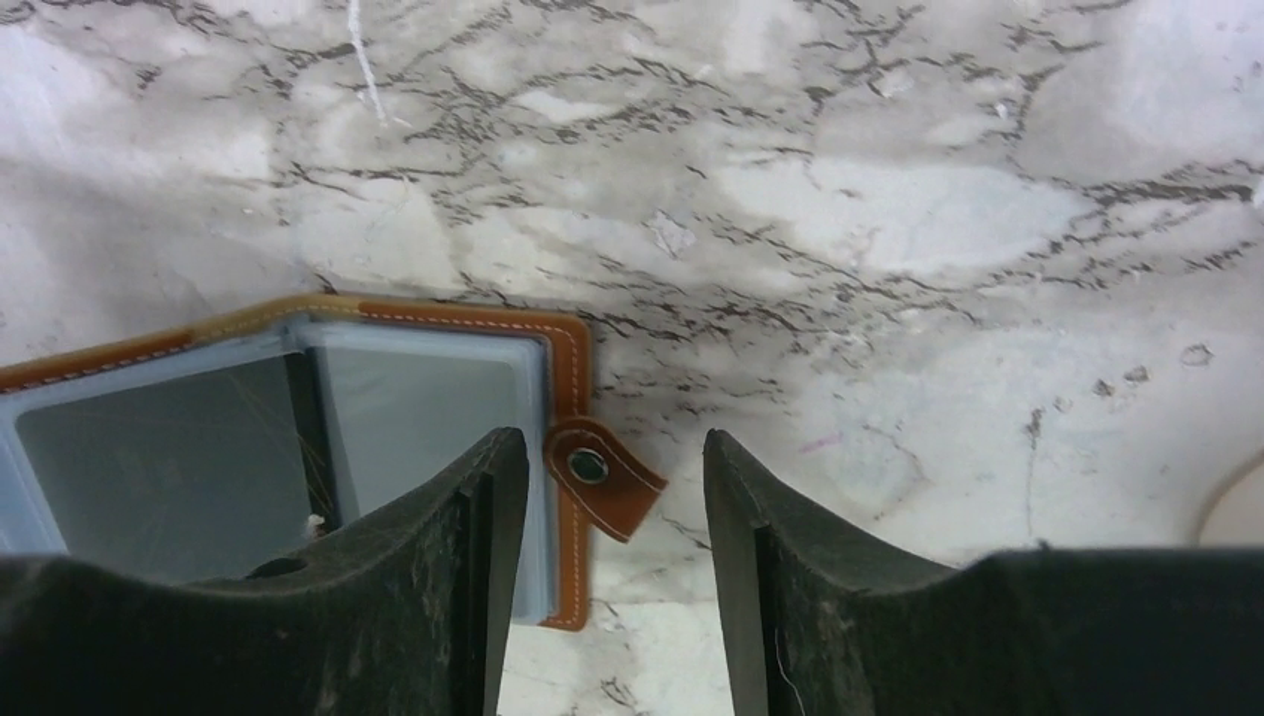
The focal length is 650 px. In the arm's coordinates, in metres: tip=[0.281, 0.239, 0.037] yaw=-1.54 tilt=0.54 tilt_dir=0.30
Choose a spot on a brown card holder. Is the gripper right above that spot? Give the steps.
Brown card holder: at (607, 503)
Going straight down, the gripper lands at: (629, 405)
Offset right in the picture ~ -0.004 m
Offset up in the picture ~ -0.021 m
Picture right, in the arm's axes = (cos(yaw), sin(yaw)) = (cos(-1.54), sin(-1.54)) = (0.031, -1.000)
Picture up, in the arm's axes = (-sin(yaw), cos(yaw)) = (1.000, 0.031)
Move = offset right * picture right + offset up * picture up = -0.004 * (0.031, -1.000) + (-0.021) * (1.000, 0.031) = (-0.021, 0.003) m
Goal = tip + move = (0.281, 0.239) + (-0.021, 0.003) = (0.260, 0.242) m
Distance to move = sqrt((-0.021)**2 + 0.003**2) = 0.021 m
Lined up (within 0.02 m)? 0.021 >= 0.02, so no
